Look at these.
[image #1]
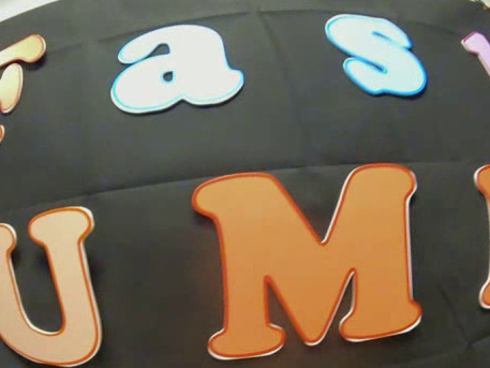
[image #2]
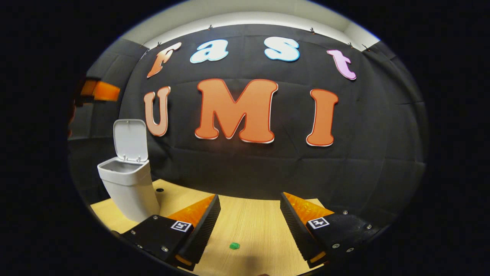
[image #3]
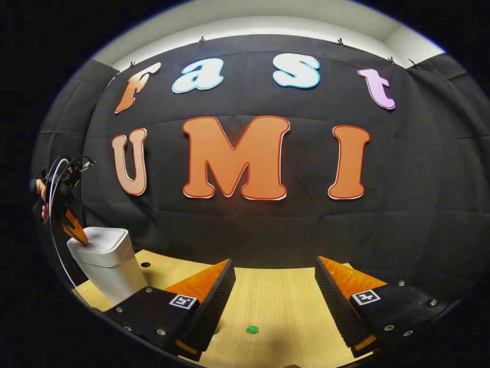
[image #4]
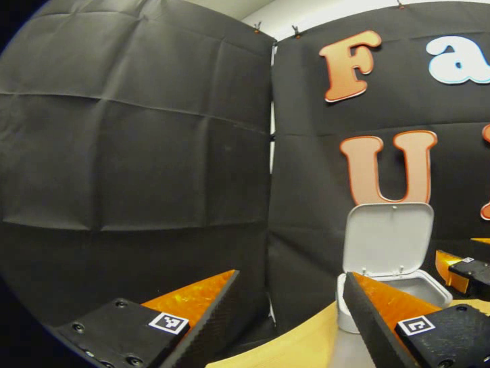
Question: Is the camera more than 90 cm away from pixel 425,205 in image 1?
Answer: no

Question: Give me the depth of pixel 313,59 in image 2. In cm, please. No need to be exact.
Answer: 41 cm

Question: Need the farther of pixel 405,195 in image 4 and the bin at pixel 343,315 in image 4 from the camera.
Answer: pixel 405,195 in image 4

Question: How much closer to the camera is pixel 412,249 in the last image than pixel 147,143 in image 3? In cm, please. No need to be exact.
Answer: 17 cm

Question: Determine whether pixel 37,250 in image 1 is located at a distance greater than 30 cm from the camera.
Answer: yes

